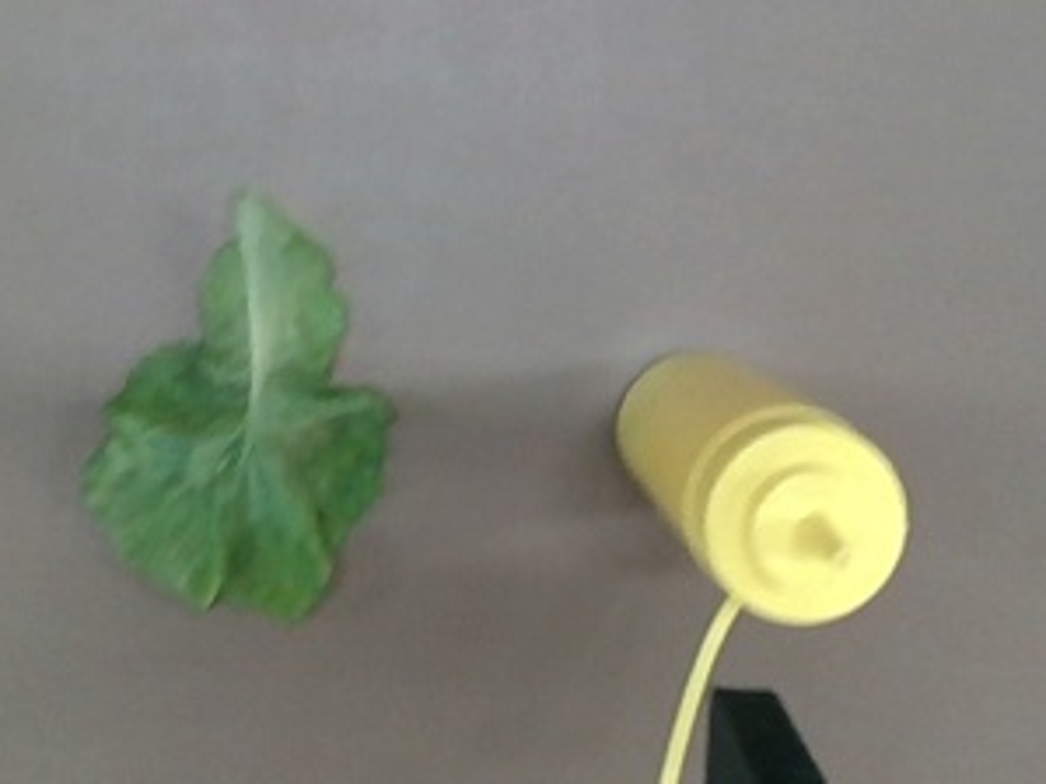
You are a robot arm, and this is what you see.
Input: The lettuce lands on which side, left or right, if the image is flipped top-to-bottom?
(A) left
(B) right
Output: (A) left
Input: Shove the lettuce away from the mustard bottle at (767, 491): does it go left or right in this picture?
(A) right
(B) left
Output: (B) left
